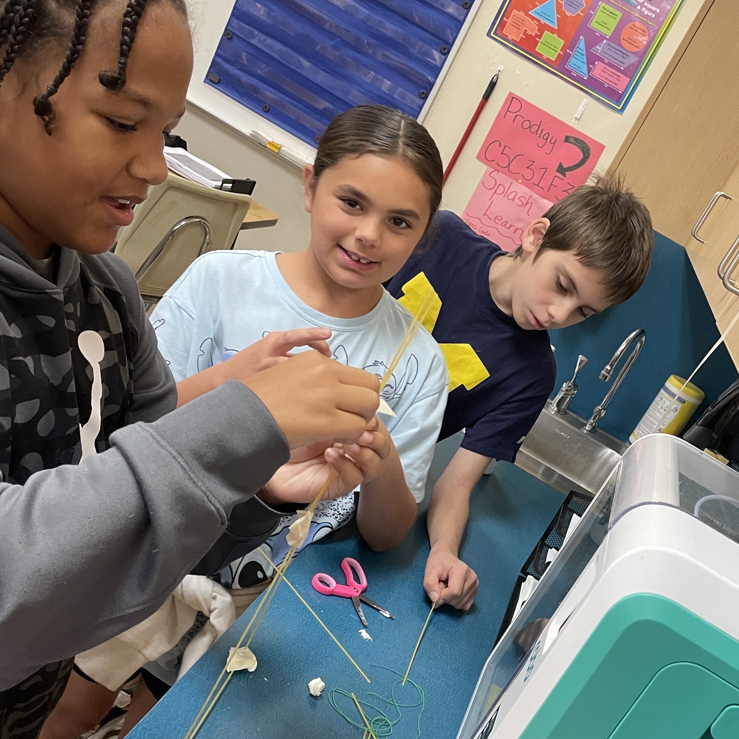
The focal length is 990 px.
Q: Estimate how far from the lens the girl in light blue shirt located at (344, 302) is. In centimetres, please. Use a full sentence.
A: From the lens, the girl in light blue shirt located at (344, 302) is about 115.1 centimetres away.
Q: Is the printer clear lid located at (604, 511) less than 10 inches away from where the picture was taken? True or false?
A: false
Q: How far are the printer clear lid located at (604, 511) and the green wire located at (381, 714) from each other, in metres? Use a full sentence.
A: Going straight from the printer clear lid located at (604, 511) to the green wire located at (381, 714) covers 0.280 metres.
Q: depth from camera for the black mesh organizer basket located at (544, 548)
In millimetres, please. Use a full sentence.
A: The distance from the camera to the black mesh organizer basket located at (544, 548) is 1202 millimetres.
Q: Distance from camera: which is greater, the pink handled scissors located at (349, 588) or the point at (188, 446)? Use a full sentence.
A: Measured from the camera, the farther of the pink handled scissors located at (349, 588) and the point at (188, 446) is the pink handled scissors located at (349, 588).
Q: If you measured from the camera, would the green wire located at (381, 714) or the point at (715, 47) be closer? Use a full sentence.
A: Measured from the camera, the closer of the green wire located at (381, 714) and the point at (715, 47) is the green wire located at (381, 714).
